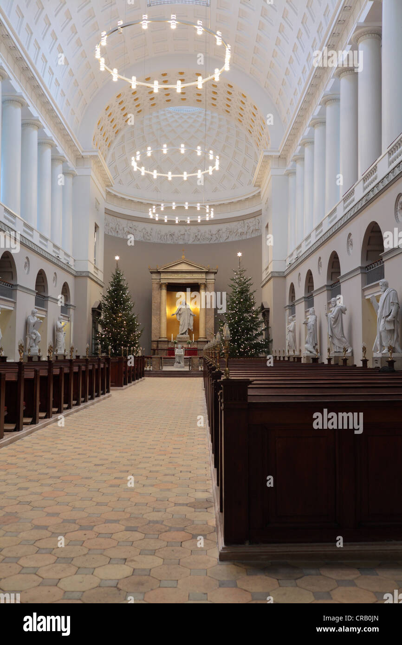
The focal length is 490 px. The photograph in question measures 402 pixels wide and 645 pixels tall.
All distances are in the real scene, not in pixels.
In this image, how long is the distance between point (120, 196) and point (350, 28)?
63.4ft

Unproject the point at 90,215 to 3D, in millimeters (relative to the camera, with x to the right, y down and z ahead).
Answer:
(-5911, -5737, 26312)

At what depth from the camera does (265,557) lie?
308cm

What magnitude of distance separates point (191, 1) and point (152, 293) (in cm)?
1598

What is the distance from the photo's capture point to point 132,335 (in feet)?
80.9

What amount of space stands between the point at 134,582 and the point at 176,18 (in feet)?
81.2

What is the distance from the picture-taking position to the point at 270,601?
2.57 metres

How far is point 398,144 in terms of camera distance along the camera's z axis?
429 inches

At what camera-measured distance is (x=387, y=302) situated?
10.4 metres

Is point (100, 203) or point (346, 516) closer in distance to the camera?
point (346, 516)

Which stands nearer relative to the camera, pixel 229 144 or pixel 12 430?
pixel 12 430

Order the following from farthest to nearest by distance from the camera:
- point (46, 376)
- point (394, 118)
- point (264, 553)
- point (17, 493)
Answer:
point (394, 118) > point (46, 376) > point (17, 493) > point (264, 553)

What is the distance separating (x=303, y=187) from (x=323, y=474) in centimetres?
2152

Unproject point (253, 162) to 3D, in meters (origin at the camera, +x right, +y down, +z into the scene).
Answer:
(3.31, -10.15, 31.06)

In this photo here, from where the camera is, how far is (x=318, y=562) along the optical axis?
304cm

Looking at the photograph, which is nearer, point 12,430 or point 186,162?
point 12,430

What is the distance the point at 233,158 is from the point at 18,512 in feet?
101

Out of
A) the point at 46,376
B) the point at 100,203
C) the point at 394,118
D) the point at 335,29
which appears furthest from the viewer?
the point at 100,203

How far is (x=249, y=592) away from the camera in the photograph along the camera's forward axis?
267 cm

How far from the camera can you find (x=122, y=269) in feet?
105

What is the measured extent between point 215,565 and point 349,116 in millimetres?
15864

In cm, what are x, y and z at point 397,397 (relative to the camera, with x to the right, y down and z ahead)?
(136, 52, 338)

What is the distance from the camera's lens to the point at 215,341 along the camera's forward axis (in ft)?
35.6
